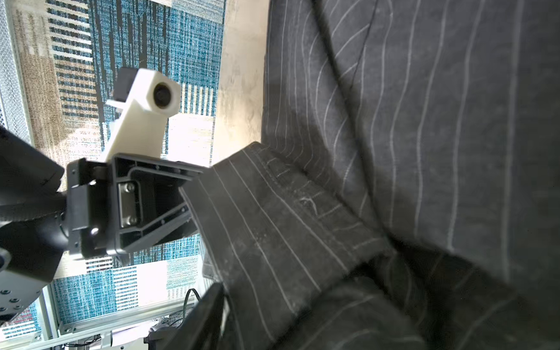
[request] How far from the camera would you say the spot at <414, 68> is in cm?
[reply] 8.4 centimeters
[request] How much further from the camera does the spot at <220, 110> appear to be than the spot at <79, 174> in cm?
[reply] 33.1 centimeters
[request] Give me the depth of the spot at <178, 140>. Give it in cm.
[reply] 58.2 centimeters
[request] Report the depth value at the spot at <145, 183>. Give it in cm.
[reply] 16.0 centimeters
